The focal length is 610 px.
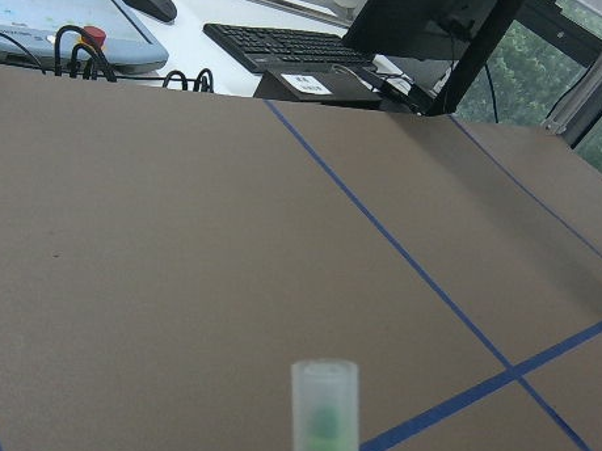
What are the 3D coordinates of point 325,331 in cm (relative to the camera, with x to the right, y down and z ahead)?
(1.8, 7.7, 44.3)

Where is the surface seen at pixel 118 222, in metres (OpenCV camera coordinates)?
(-0.128, -0.002, 0.423)

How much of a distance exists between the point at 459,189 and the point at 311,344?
42.8 cm

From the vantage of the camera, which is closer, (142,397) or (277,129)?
(142,397)

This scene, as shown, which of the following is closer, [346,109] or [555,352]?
[555,352]

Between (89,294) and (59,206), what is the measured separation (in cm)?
8.0

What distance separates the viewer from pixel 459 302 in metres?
0.566

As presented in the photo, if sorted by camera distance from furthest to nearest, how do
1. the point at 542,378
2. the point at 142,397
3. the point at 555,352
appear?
the point at 555,352, the point at 542,378, the point at 142,397

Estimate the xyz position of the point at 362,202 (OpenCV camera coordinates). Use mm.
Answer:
(63, -24, 625)

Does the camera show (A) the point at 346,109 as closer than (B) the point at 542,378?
No

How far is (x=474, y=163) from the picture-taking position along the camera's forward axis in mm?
884

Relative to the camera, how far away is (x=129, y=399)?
1.052 feet

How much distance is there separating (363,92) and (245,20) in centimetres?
37.1

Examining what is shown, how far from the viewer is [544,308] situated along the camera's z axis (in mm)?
637

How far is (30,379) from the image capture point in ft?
0.990

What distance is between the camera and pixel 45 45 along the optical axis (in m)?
0.711

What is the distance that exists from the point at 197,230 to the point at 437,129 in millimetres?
568

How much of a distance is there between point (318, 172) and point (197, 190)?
0.168 meters

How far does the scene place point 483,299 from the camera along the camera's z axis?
59.0 centimetres

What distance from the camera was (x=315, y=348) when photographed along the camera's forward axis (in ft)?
1.386

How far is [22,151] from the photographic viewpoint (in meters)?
0.431

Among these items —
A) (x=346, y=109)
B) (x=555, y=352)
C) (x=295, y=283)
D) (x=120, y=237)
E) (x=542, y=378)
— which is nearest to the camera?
(x=120, y=237)

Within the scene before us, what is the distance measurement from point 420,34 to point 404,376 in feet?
2.428
